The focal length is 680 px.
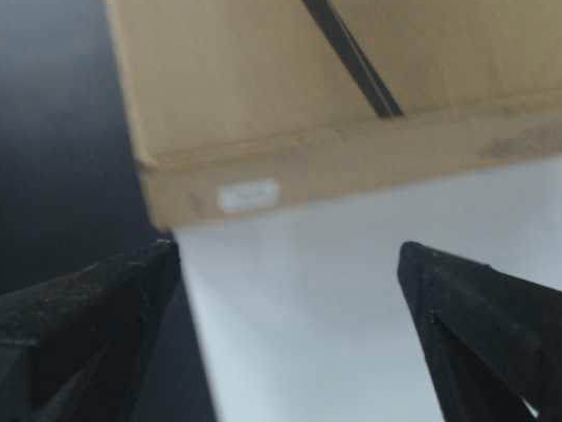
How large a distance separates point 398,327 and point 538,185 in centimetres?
10.9

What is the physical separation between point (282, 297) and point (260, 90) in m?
0.132

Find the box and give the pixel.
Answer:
[271,65]

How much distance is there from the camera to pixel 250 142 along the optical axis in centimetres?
23.7

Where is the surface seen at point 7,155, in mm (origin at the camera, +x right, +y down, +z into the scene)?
(-142, -29, 357)

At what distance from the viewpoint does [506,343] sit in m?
0.098

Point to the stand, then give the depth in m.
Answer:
[312, 337], 0.337 m

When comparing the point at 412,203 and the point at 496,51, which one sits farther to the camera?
the point at 412,203

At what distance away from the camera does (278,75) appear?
0.243 m

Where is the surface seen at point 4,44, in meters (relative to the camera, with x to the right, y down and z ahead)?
(-0.147, -0.089, 0.366)

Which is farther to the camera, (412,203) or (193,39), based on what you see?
(412,203)

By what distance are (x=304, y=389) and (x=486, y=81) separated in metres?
0.170

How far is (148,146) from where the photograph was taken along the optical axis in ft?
0.768

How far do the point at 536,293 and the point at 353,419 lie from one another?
240 mm

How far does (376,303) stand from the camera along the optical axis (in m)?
0.343

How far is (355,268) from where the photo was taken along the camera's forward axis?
34.7cm

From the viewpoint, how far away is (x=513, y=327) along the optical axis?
3.77 inches

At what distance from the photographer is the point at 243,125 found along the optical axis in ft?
0.781
